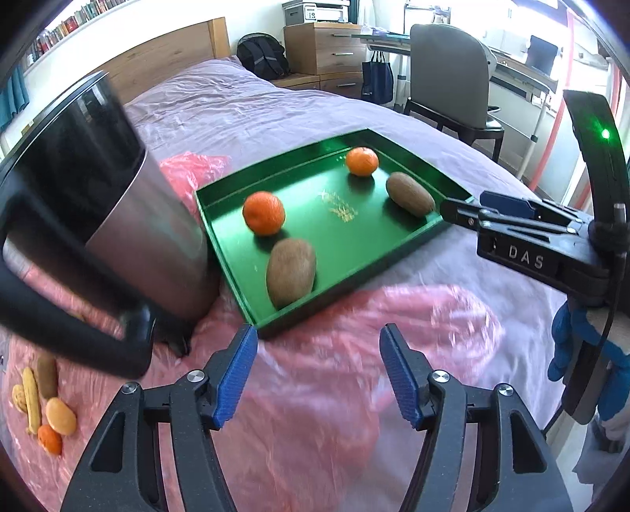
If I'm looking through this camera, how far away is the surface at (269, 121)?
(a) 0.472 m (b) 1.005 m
a
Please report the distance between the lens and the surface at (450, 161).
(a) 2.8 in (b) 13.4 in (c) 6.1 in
b
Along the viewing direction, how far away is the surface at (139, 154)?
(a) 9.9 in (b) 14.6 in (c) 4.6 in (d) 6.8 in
c
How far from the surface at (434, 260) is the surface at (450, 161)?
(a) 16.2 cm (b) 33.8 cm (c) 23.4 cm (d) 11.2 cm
c
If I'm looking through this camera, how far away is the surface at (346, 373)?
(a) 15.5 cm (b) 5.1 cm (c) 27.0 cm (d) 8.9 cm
a
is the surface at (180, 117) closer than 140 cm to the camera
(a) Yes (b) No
a
